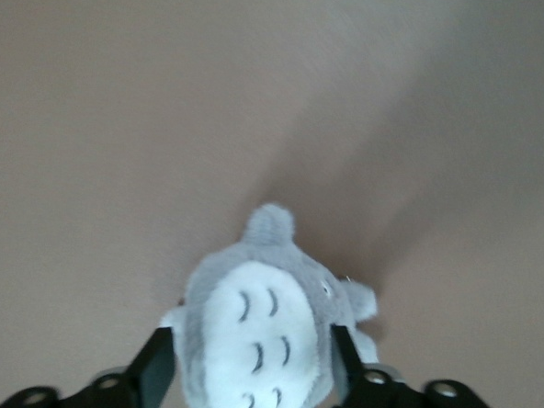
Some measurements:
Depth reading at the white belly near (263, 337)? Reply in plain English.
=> Close to 14.7 cm.
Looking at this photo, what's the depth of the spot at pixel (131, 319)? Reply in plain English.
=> Its depth is about 22.2 cm.
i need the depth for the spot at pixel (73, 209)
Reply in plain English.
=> I'd say 21.6 cm.
